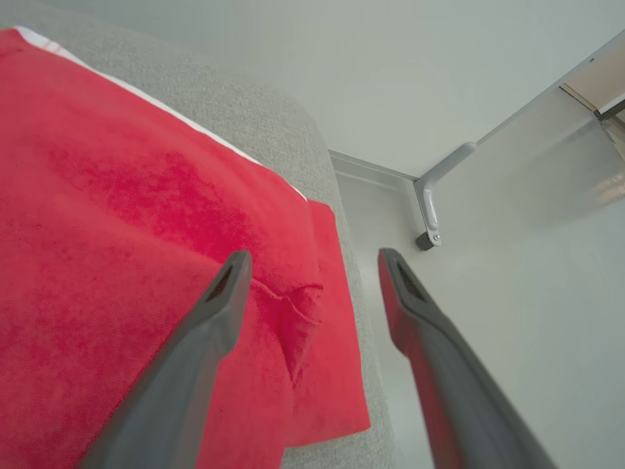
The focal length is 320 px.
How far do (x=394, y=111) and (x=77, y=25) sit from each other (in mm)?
616

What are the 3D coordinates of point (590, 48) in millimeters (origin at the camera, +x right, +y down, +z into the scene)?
(563, -377, 640)

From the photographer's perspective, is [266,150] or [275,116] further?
[275,116]

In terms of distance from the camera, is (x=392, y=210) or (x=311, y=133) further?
(x=392, y=210)

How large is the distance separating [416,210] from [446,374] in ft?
3.113

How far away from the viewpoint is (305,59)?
0.572 meters

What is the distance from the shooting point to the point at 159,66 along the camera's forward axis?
0.826ft

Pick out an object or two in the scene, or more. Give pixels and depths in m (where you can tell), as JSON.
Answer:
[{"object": "metal leg", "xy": [426, 202], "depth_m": 0.925}, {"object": "garment", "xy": [81, 260]}]

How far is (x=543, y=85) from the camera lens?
714 mm

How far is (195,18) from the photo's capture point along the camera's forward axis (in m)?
0.481

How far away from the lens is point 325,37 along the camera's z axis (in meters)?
0.543

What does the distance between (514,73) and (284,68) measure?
1.590 feet

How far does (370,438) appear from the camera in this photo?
197mm

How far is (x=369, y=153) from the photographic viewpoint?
832mm

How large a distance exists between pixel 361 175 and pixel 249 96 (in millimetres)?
638

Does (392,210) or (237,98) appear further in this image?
(392,210)

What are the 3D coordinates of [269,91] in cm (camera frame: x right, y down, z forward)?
(-4.4, -14.7, 32.9)

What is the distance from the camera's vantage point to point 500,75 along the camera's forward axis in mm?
673
